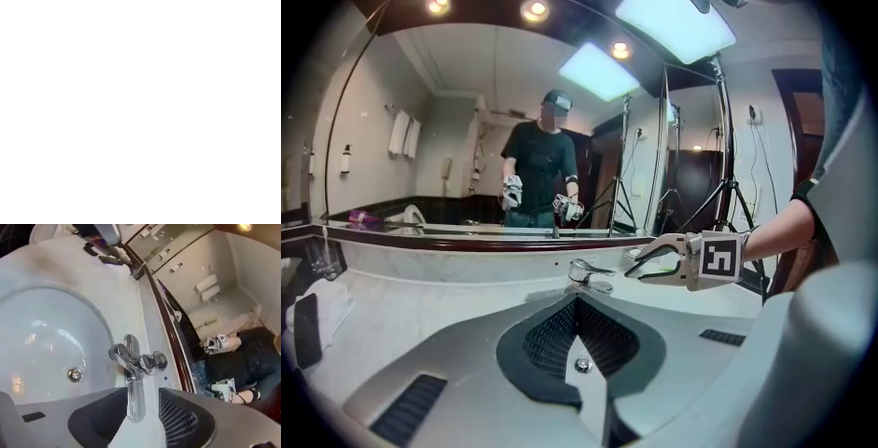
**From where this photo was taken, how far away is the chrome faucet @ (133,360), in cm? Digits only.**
20.4

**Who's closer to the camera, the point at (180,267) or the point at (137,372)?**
point at (137,372)

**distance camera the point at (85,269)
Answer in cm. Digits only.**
35.6

